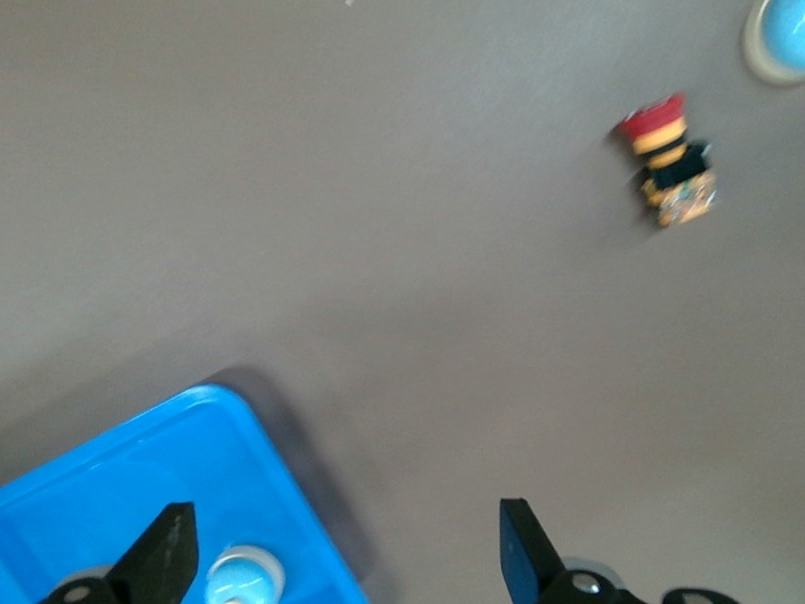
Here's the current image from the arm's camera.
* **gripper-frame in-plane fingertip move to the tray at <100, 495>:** Left 23.3 centimetres; down 12.4 centimetres
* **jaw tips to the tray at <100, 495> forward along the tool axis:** 27.4 centimetres
